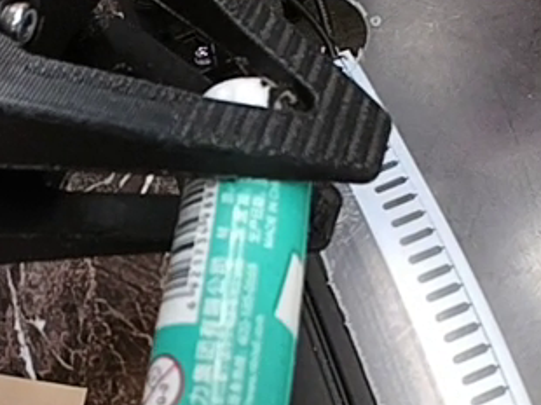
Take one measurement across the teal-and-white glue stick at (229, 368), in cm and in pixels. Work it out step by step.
True span: about 2.1 cm
Edges: (153, 357), (291, 378)
Span in the image = sqrt((291 - 153)^2 + (378 - 357)^2) = 140 px
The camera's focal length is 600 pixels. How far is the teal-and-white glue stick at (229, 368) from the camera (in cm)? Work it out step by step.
Depth = focal length * true span / span in the image = 600 * 2.1 / 140 = 9.0 cm
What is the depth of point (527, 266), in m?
0.262
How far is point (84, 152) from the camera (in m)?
0.087
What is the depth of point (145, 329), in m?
0.318
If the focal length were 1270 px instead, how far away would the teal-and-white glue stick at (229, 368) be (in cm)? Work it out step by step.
Depth = focal length * true span / span in the image = 1270 * 2.1 / 140 = 19.1 cm
